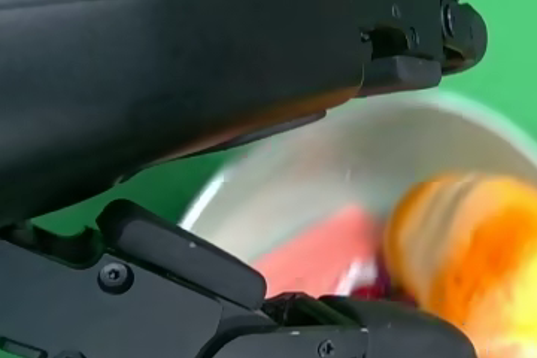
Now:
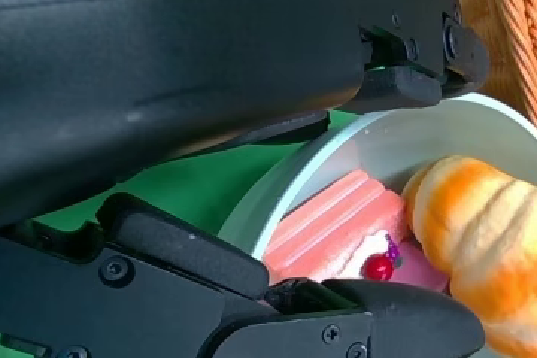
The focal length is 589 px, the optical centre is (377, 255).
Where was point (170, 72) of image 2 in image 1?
on the gripper
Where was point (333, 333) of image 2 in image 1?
moved
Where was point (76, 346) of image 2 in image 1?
on the gripper
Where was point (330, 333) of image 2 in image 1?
moved
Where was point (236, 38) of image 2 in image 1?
on the gripper
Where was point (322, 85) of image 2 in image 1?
on the gripper
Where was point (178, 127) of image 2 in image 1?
on the gripper
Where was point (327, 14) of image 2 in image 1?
on the gripper
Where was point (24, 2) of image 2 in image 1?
on the gripper
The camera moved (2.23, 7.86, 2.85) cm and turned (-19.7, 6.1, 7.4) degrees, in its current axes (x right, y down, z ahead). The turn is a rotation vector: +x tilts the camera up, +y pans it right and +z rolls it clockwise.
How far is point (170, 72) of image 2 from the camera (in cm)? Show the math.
Same point in image 1: it moves with the camera, so can't triangulate
Depth by eye: about 7.4 cm
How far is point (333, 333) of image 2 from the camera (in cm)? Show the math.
Same point in image 1: it moved, so can't triangulate
Depth by eye: about 11.5 cm
